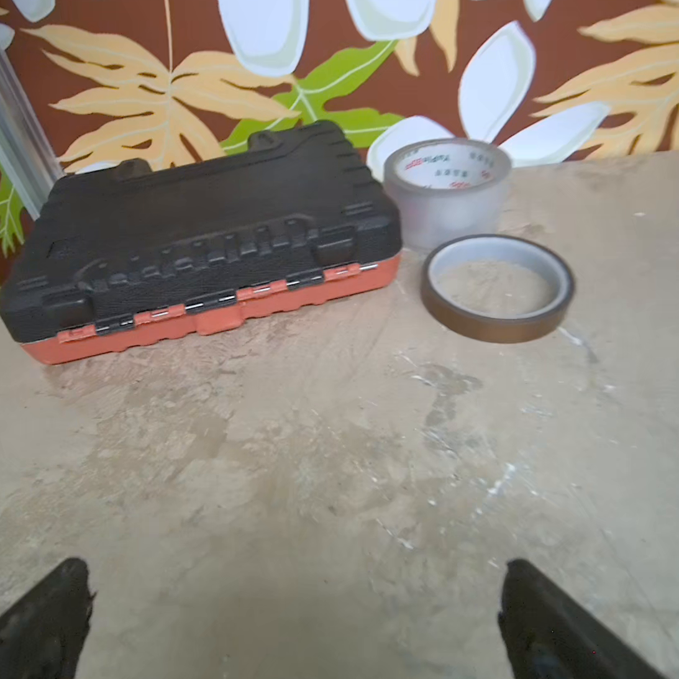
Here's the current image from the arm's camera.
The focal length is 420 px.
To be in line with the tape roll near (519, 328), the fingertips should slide 14 cm right.
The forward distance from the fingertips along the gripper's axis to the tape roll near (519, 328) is 16 cm.
